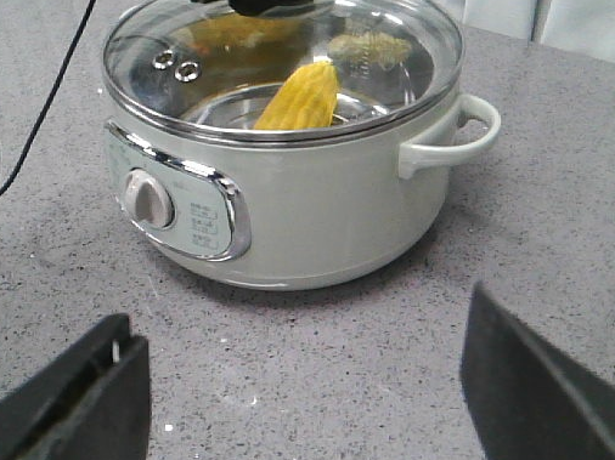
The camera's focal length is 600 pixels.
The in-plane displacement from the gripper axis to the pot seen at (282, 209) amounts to 0.4 inches left and 2.3 inches down.
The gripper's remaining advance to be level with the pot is 8.5 inches.
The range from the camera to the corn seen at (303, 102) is 17.3 inches.
